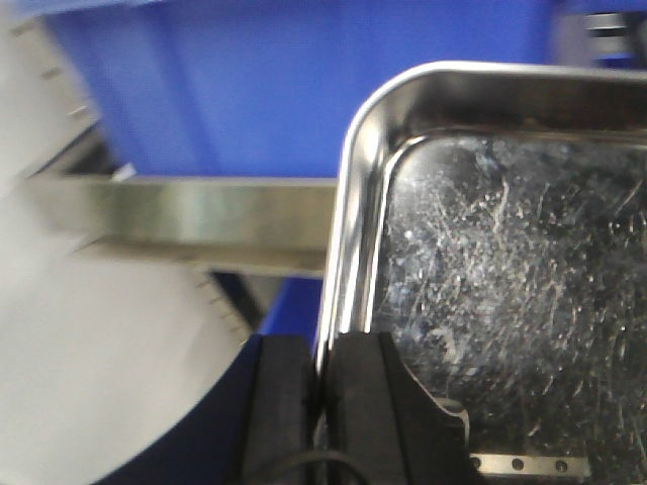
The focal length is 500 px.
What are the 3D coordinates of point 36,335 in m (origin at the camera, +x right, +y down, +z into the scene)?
(-0.322, 0.136, 0.594)

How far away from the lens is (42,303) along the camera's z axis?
592mm

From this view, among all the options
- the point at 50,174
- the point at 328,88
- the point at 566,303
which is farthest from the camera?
the point at 50,174

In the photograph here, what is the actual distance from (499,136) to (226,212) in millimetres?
296

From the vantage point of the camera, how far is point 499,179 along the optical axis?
125mm

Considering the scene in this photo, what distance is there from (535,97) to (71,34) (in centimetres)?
35.1

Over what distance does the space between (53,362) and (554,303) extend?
64.3 centimetres

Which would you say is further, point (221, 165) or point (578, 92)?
point (221, 165)

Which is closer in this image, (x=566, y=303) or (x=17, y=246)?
(x=566, y=303)

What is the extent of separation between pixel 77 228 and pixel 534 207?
0.472 m

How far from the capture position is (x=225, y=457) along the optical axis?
67 mm

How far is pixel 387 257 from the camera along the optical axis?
13.7 centimetres

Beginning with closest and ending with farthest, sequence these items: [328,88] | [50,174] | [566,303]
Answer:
[566,303] < [328,88] < [50,174]

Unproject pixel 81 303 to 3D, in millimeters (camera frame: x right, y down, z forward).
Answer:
(-296, 107, 651)

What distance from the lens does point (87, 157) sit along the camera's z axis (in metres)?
0.526

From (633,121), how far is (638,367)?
6.6cm

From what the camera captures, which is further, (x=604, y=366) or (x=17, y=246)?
(x=17, y=246)

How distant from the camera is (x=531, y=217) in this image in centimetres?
12.5

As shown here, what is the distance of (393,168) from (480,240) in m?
0.030

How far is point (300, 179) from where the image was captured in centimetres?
37.2

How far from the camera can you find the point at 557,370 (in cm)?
12.7

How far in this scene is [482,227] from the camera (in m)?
0.124

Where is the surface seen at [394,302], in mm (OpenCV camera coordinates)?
(23, 22, 137)
